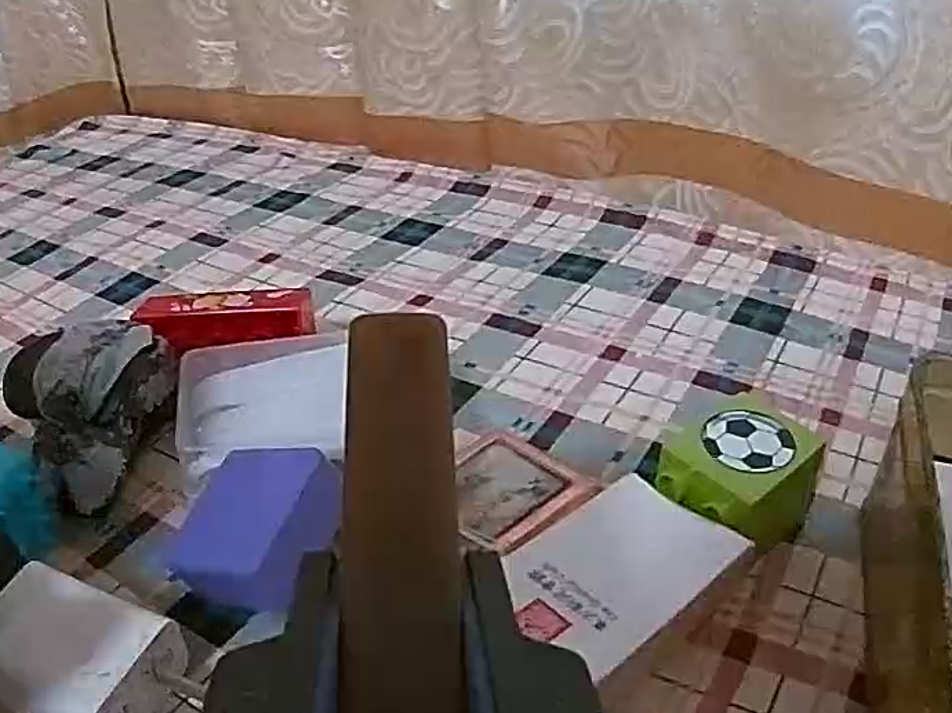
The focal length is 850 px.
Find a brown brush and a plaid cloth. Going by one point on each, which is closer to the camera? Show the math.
Brown brush: at (399, 624), depth ≈ 10.3 cm
Plaid cloth: at (381, 265), depth ≈ 37.8 cm
Comparison: 10.3 < 37.8
Closer: brown brush
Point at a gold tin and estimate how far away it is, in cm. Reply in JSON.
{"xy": [918, 512], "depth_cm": 16.8}
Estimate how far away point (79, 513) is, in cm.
25.2
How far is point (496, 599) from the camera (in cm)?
10.5
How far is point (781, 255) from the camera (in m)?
0.361
